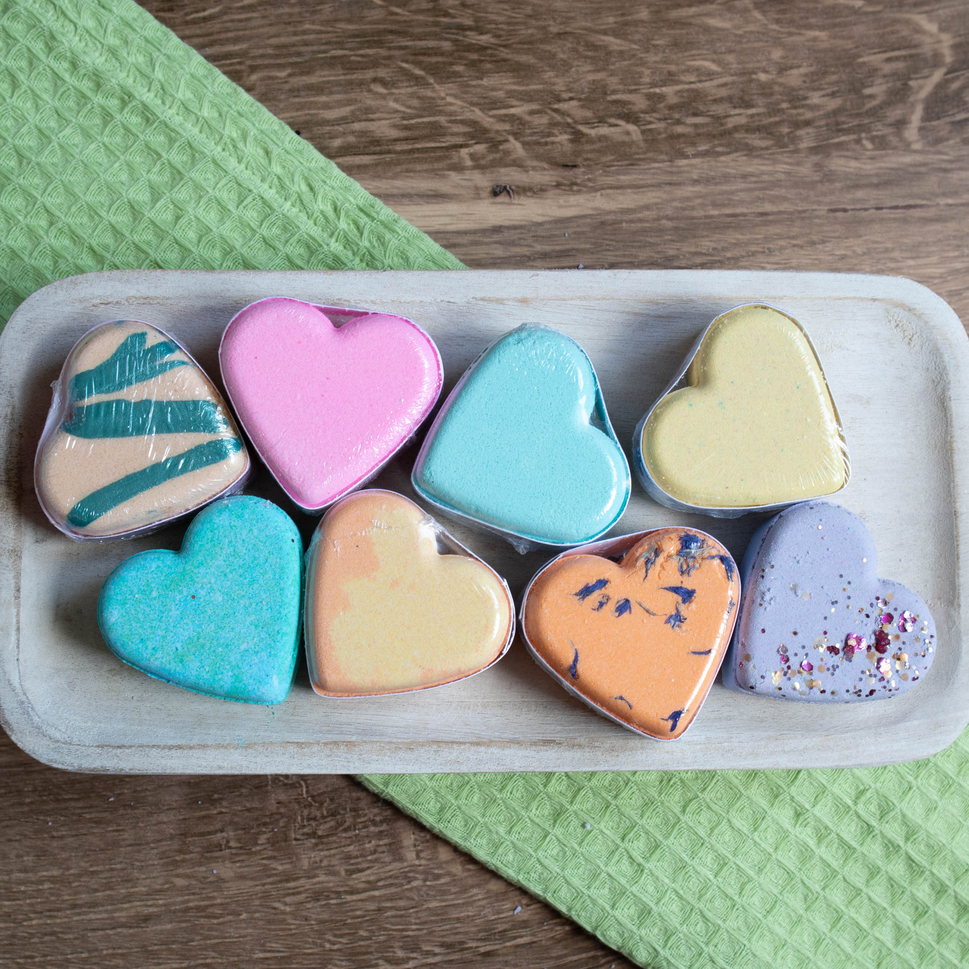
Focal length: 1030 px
how far apart the pink heart bath bomb near (x=328, y=392) and the lavender heart bath bomb with glitter near (x=824, y=613)
A rough figure will do.
Answer:
0.17 meters
Taking 0.8 meters as the threshold, is the peach bath bomb with green stripe near (x=133, y=436) beyond it from the camera? (Y/N)
Answer:
N
How far does the pink heart bath bomb near (x=328, y=392) lie from the point of view of this shot? A rough figure will do.
Answer:
0.31 meters
Which is closer to the camera if you compare the surface at (x=615, y=203) and the lavender heart bath bomb with glitter near (x=824, y=613)?
Answer:
the lavender heart bath bomb with glitter near (x=824, y=613)
need distance the surface at (x=917, y=790) to the peach bath bomb with green stripe near (x=133, y=436)
A rough figure will do.
Answer:
0.29 meters
What's the distance between the surface at (x=615, y=203) and the surface at (x=607, y=481)? A rough figure will do.
Answer:
0.12 meters
The surface at (x=607, y=481) — depth? A rough figure will do.
Answer:
0.31 meters
From where this photo was taken, how far away is the surface at (x=917, y=790)? A rough figure will do.
Answer:
0.36 meters
